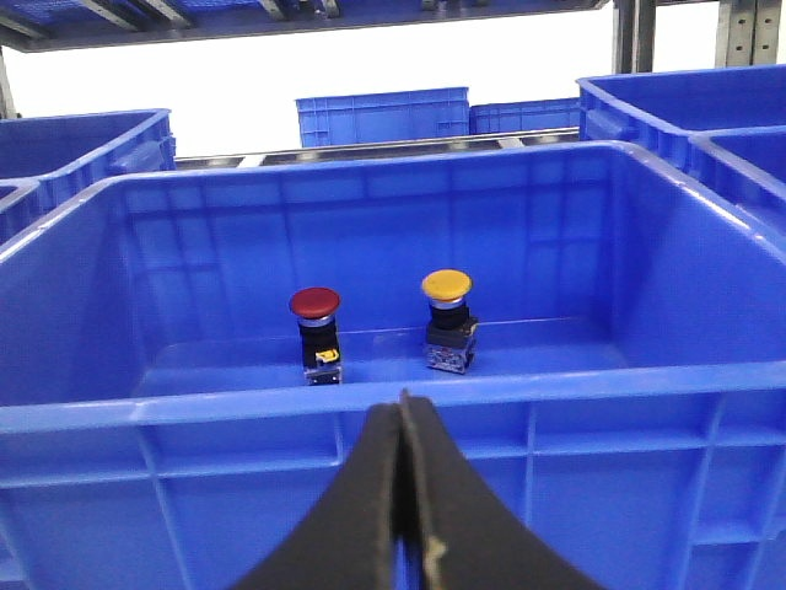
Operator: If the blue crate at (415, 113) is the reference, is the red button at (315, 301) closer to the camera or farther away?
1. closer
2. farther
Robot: 1
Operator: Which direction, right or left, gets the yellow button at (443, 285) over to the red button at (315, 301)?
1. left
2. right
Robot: 1
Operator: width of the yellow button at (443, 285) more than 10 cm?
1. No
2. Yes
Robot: 1
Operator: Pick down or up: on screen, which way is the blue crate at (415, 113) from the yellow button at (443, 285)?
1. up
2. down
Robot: 1
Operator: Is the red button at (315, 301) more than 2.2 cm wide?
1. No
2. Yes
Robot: 2
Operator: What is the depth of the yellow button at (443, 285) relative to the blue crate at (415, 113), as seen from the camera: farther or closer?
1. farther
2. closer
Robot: 2
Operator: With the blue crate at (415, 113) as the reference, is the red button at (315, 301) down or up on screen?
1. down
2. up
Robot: 1
